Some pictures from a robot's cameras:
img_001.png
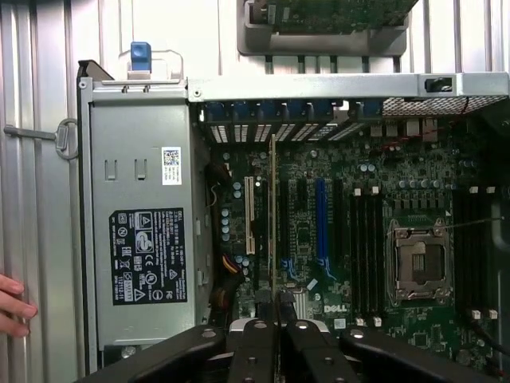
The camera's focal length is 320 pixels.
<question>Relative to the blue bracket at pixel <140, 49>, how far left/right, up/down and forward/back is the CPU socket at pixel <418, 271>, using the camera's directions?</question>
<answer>Right: 10.6 inches, down: 7.4 inches and forward: 5.9 inches.</answer>
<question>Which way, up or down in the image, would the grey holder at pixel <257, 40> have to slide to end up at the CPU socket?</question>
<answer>Down.</answer>
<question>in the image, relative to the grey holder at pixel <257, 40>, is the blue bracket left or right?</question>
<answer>Left.</answer>
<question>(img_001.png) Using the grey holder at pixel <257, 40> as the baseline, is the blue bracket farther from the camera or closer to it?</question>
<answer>Closer.</answer>
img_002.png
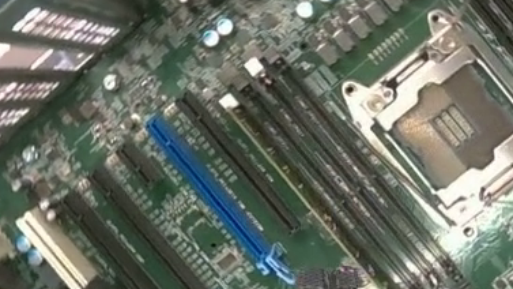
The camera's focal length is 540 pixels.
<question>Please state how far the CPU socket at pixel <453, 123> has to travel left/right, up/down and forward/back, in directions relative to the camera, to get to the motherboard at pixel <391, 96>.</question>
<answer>Left: 1.2 inches, up: 0.5 inches and back: 0.0 inches.</answer>
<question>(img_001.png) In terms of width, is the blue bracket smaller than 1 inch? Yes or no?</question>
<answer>Yes.</answer>
